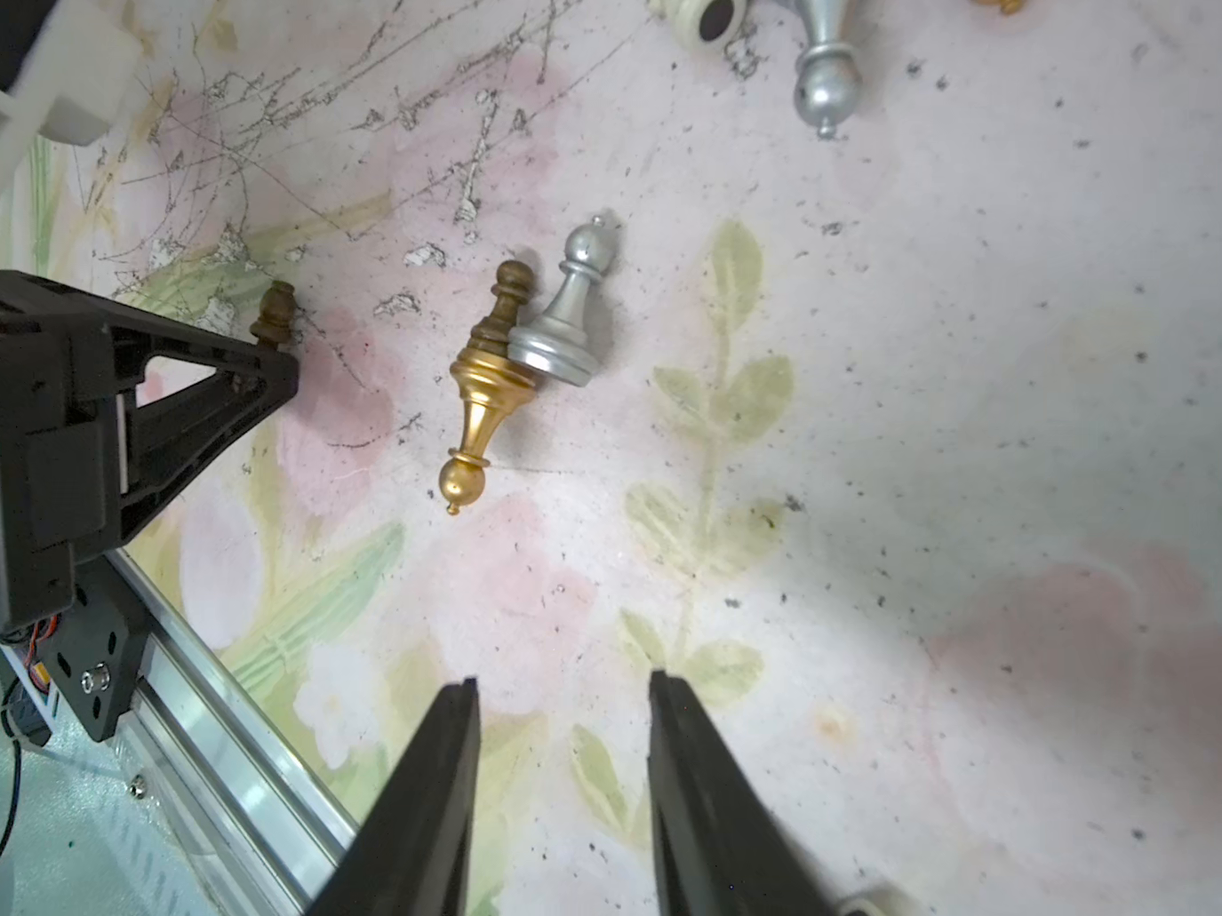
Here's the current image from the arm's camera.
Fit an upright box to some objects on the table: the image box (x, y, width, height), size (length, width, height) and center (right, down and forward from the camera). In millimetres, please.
1. silver chess pawn: [508, 216, 108, 170], [38, 19, 24], [-7, -40, 153] mm

